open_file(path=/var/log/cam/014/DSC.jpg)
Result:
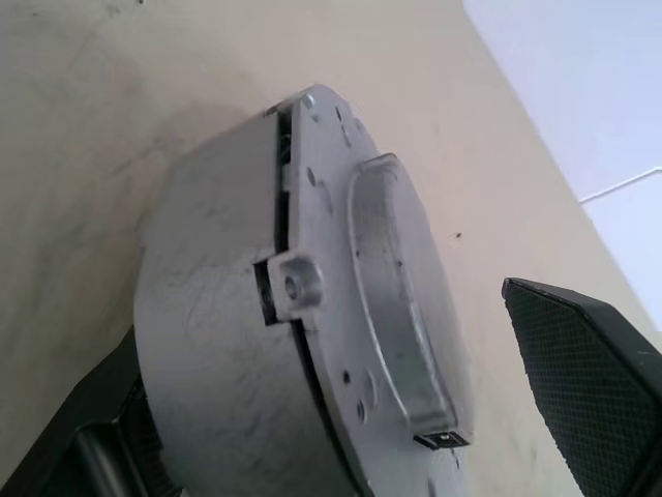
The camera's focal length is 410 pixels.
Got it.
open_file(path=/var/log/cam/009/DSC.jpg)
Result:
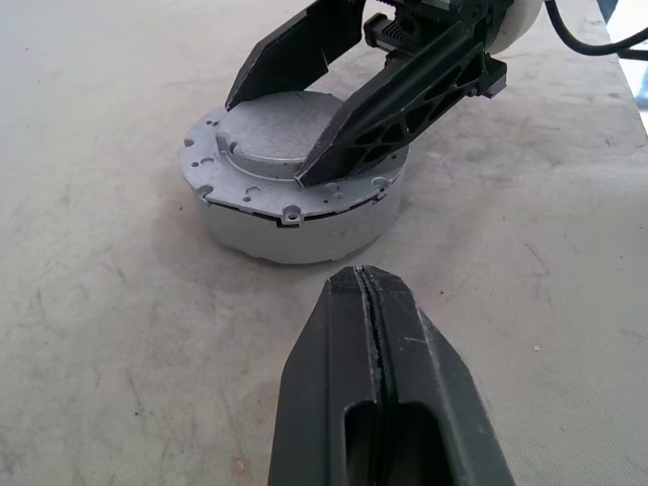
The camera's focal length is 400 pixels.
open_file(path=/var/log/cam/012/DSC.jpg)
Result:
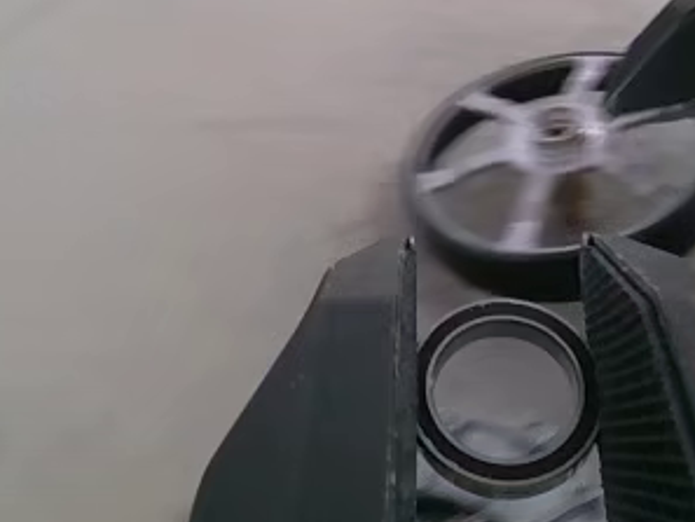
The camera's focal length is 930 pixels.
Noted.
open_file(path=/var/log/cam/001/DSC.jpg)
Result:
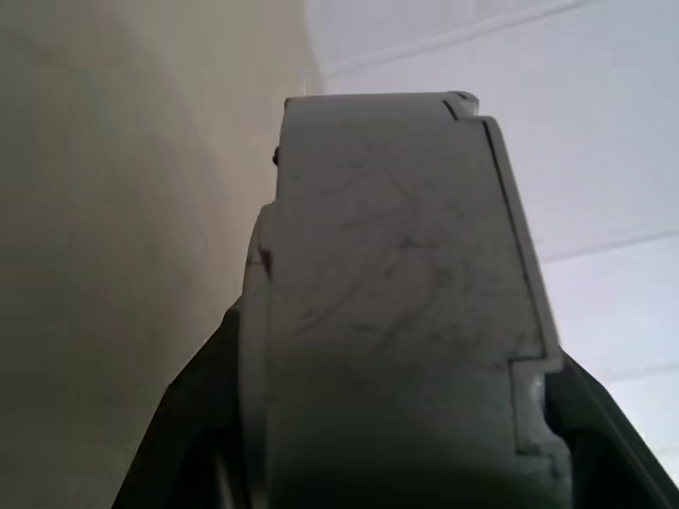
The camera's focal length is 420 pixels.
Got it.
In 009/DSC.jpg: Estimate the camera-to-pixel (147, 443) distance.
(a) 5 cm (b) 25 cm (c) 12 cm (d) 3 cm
c
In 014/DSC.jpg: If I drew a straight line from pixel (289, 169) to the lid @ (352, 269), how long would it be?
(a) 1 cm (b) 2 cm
b
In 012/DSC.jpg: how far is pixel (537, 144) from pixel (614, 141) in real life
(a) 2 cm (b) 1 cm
a
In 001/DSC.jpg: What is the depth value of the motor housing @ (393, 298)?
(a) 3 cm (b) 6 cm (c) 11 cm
b
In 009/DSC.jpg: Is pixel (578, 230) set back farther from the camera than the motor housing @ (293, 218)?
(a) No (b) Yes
b
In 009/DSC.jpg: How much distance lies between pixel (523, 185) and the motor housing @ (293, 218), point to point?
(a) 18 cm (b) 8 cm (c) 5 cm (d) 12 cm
d
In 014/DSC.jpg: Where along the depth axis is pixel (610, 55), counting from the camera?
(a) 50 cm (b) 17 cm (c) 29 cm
a
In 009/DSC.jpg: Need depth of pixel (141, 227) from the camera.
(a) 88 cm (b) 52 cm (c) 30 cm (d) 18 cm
d
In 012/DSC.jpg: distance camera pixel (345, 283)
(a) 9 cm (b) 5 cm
a
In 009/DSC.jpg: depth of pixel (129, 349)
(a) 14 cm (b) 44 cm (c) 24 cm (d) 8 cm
a
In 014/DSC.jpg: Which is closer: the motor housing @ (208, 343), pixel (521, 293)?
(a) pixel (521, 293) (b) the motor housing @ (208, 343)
b
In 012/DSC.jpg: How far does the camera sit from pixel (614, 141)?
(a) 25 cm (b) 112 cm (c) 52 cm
a
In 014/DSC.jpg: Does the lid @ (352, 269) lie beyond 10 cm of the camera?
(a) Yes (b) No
b
